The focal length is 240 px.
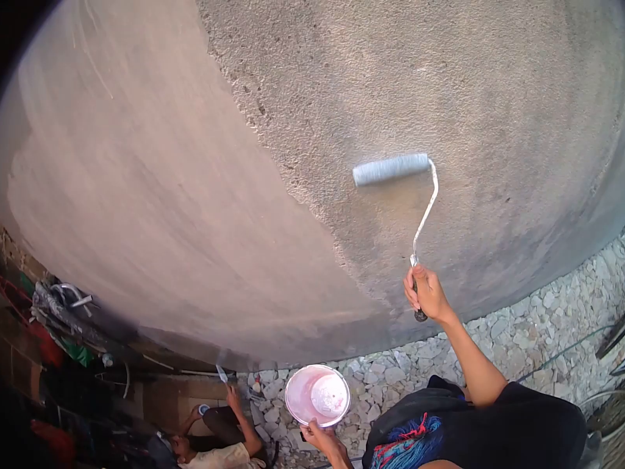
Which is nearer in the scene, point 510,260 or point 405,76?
point 405,76

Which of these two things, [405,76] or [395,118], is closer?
[405,76]

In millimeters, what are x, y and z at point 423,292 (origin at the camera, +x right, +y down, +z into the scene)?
(192, 102, 381)

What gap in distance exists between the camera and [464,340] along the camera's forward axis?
34.4cm

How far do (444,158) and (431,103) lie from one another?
105 mm

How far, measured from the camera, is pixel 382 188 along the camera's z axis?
377 millimetres

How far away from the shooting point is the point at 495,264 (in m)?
0.661

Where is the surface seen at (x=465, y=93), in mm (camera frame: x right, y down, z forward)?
(207, -204, 247)

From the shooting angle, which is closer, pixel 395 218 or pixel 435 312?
pixel 435 312

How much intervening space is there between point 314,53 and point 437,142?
0.225m

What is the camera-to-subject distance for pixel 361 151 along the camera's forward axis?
12.88 inches

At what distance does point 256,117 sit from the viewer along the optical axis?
27.4cm

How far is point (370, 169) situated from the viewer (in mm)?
323

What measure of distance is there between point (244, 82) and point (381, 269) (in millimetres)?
507

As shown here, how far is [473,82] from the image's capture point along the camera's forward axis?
23.1 cm

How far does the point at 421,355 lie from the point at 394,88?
1470 millimetres

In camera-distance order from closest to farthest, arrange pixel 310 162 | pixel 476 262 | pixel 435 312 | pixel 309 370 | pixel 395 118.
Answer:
pixel 395 118, pixel 310 162, pixel 435 312, pixel 309 370, pixel 476 262

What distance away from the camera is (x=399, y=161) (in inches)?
12.44

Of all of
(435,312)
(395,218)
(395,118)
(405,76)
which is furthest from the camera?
(395,218)

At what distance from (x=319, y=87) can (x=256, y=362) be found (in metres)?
1.695

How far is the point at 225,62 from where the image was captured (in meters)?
0.213

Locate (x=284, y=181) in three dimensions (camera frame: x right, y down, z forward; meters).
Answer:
(-0.042, -0.078, 0.355)

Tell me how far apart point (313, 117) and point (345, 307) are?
1.959ft
